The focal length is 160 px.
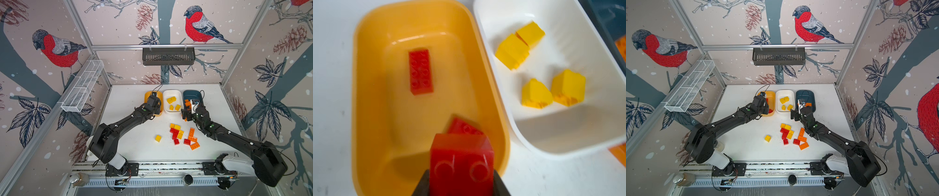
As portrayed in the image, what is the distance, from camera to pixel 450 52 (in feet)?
0.87

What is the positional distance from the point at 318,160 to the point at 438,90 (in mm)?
184

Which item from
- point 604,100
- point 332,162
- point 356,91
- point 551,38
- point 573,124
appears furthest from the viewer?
point 551,38

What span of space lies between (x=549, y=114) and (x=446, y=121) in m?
0.16

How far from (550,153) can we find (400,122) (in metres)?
0.20

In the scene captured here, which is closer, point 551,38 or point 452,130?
point 452,130

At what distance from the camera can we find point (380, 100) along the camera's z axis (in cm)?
22.1

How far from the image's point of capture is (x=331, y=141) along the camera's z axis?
0.21 meters

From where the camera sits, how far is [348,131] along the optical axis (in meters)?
0.22

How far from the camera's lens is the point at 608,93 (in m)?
0.23

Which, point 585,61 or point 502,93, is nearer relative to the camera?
point 502,93

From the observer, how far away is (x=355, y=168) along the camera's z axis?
0.490 ft

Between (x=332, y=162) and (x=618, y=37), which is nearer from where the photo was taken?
(x=332, y=162)

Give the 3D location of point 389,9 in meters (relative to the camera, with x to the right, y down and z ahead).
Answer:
(-0.116, -0.120, 0.213)

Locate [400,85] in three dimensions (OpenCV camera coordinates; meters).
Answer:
(-0.110, -0.020, 0.242)

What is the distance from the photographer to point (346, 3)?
0.918 ft

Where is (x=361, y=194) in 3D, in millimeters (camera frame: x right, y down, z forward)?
(-100, 83, 144)

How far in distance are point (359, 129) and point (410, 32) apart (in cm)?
16.5

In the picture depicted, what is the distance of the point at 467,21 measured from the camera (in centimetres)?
22.2

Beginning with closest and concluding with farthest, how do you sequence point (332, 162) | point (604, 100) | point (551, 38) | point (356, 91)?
point (356, 91), point (332, 162), point (604, 100), point (551, 38)

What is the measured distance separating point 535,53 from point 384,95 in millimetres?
262

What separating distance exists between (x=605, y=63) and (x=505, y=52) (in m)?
0.13

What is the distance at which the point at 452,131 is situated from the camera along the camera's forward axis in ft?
0.71
